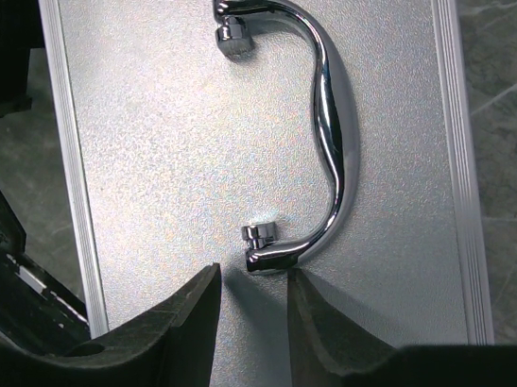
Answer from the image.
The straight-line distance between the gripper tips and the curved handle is 0.011m.
